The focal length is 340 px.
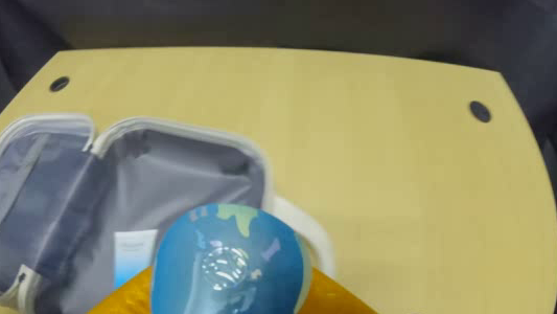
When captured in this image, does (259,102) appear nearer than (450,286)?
No

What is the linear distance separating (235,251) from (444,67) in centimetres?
59.7

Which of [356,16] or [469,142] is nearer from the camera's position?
[469,142]

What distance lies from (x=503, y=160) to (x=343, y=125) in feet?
0.796

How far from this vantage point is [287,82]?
1.756 ft

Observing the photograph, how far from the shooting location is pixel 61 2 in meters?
0.503

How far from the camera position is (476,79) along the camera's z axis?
528 millimetres

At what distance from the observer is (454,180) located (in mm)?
394

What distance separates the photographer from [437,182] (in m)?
0.394

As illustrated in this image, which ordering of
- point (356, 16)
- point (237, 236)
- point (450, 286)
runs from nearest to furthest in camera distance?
point (237, 236) < point (450, 286) < point (356, 16)

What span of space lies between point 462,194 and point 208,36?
550 mm

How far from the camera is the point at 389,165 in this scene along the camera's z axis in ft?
1.361

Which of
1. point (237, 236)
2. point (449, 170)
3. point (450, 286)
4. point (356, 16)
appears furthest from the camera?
point (356, 16)

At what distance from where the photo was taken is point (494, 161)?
40.8 centimetres

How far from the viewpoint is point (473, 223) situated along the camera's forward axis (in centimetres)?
35.1

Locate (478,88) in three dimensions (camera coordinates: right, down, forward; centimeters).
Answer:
(35.0, -12.5, 51.2)

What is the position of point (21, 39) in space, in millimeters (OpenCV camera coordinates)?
(-570, -302, 574)

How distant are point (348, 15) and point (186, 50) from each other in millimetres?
320

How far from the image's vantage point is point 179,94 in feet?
1.737

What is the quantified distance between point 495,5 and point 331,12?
33.3 centimetres

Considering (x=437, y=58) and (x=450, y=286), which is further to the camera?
(x=437, y=58)

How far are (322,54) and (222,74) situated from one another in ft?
0.599

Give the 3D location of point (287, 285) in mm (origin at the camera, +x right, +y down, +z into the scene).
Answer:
(4, 41, 91)
